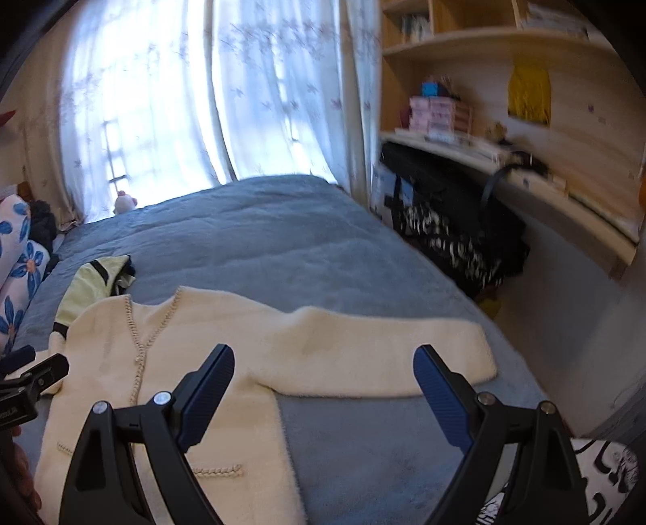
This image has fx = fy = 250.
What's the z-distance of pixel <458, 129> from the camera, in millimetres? 784
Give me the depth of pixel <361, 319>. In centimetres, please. 46.6
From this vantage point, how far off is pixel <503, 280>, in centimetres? 80.1
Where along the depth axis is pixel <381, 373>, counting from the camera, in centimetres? 36.7
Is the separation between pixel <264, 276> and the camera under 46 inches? yes
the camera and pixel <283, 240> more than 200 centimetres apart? no
